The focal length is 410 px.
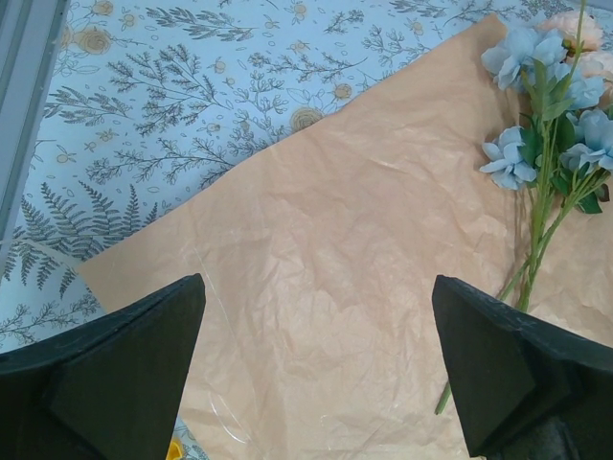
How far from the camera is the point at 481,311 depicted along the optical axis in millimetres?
102

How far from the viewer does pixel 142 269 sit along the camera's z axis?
1.134 ft

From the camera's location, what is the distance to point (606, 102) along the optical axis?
445mm

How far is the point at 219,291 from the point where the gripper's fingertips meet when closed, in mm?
225

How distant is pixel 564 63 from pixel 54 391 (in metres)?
0.558

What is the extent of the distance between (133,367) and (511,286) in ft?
1.307

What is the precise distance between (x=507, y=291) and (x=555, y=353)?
14.52 inches

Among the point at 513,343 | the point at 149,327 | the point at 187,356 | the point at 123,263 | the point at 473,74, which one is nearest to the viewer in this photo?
the point at 513,343

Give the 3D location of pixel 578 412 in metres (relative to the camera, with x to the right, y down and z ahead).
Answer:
(0.043, 0.029, 0.062)

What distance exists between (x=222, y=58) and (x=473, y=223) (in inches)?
12.20

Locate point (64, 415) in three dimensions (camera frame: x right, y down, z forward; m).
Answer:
(-0.041, 0.032, 0.071)

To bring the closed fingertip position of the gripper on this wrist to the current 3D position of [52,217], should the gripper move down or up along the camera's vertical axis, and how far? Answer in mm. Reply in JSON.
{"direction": "up", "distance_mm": 31}

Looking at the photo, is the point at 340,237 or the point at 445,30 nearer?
the point at 340,237

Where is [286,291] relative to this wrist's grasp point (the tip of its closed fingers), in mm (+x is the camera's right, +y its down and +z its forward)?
(-21, 34, 215)

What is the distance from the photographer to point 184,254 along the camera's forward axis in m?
0.357

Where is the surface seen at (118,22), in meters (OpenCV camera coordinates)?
(-0.186, -0.205, 0.414)

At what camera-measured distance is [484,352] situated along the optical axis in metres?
0.100

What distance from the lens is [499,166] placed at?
42.3 centimetres

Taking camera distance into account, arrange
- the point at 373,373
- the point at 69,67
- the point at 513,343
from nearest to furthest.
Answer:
the point at 513,343 < the point at 373,373 < the point at 69,67

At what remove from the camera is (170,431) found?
120 mm

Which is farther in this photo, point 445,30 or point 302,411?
point 445,30

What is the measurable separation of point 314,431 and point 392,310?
0.416ft

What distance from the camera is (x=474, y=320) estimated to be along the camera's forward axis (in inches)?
4.18

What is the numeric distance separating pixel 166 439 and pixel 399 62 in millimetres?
447

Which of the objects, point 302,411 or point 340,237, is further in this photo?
point 340,237

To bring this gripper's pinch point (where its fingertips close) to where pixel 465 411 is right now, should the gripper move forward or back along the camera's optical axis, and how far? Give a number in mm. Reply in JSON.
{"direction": "back", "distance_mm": 35}

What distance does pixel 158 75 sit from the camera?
40.7cm
